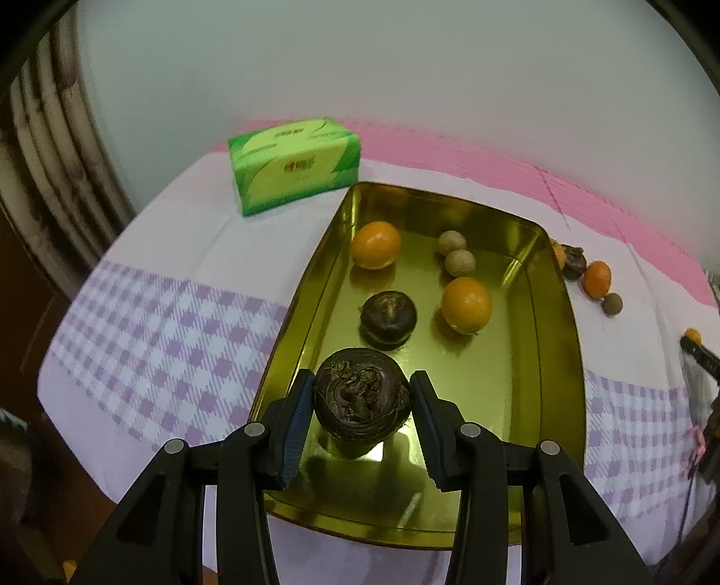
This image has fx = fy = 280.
Query: Ranking pixel (234, 500) and pixel (123, 312) by distance from the camera, which comes out farther?
Result: pixel (123, 312)
Query: Estimate how far from the lens the green tissue box at (294, 164) is. [m] No need to be exact.
Result: approx. 0.24 m
Query: Which is at a greater distance from the camera, pixel (298, 132) or pixel (560, 340)?
Result: pixel (298, 132)
Query: If I'm looking through this camera, how far away is pixel (183, 222)? [m] No need to be exact.
Result: approx. 0.26 m
